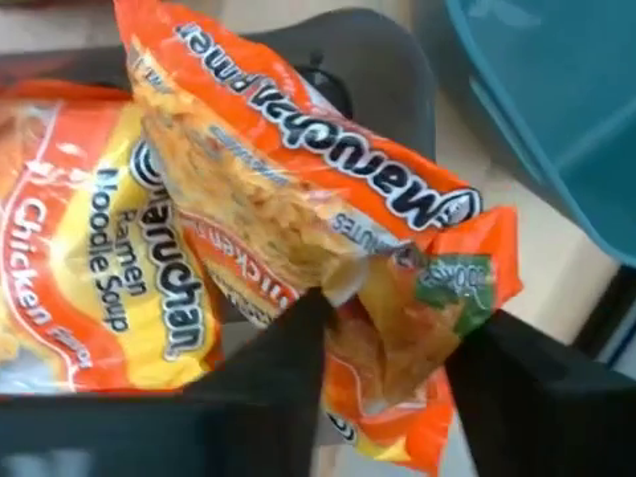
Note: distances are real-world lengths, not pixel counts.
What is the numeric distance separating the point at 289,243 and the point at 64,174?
0.304ft

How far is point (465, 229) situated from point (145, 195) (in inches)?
4.37

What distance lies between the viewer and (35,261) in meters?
0.14

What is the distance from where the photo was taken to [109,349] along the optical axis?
0.16 meters

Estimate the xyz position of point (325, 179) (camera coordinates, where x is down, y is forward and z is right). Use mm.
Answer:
(-12, 86, 2)

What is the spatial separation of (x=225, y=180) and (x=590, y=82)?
0.19 metres

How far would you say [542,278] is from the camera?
23.2 cm

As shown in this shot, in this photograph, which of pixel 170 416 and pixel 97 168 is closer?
pixel 170 416

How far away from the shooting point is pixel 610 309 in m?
0.23

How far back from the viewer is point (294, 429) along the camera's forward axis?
0.220 ft

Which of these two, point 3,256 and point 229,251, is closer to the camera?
point 229,251

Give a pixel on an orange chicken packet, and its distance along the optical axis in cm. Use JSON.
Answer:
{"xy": [304, 199], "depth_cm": 8.4}

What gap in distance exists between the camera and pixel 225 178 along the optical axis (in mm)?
102

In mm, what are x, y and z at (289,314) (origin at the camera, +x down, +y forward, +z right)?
(16, 89, -6)

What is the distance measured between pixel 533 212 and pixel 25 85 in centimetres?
22.4

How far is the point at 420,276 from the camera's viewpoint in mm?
73

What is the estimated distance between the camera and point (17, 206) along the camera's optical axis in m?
0.14
